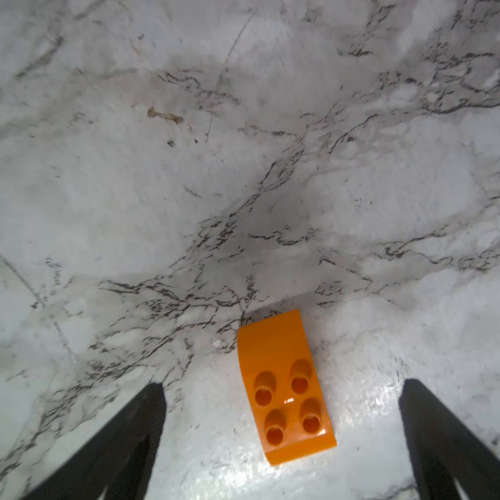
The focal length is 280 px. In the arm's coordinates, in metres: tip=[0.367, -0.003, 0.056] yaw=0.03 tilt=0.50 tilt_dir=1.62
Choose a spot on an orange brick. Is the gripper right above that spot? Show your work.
Orange brick: pixel (283, 389)
Going straight down, the gripper lands at: (283, 370)
Error right in the image ≈ 0.001 m
Error up in the image ≈ -0.007 m
Image right, in the arm's axes = (cos(yaw), sin(yaw)) = (cos(0.03), sin(0.03)) = (1.000, 0.030)
Image up, in the arm's axes = (-sin(yaw), cos(yaw)) = (-0.030, 1.000)
Move = error right * image right + error up * image up = 0.001 * (1.000, 0.030) + (-0.007) * (-0.030, 1.000) = (0.001, -0.007) m
Goal = tip + move = (0.367, -0.003) + (0.001, -0.007) = (0.368, -0.010) m
Length of the move = sqrt(0.001^2 + (-0.007)^2) = 0.007 m
Lined up (within 0.02 m)? 0.007 < 0.02, so yes
